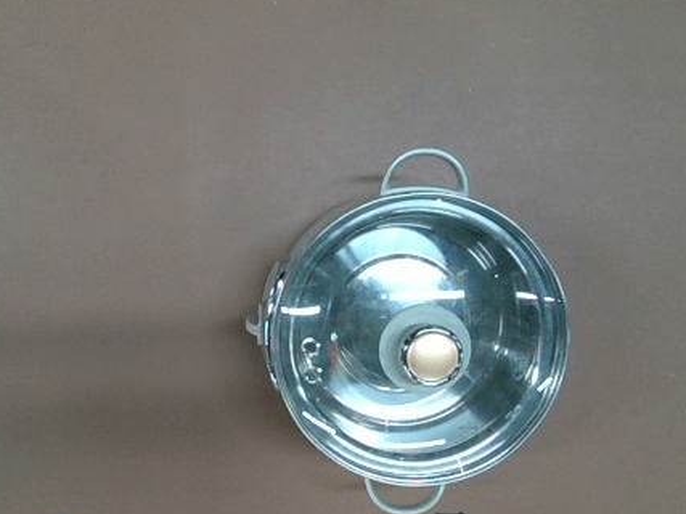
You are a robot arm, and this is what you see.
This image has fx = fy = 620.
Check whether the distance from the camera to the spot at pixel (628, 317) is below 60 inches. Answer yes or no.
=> Yes.
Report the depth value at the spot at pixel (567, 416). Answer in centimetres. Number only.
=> 65.0
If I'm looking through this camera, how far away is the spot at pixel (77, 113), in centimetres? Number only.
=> 60.4
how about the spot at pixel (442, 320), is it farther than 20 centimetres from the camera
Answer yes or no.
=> Yes.
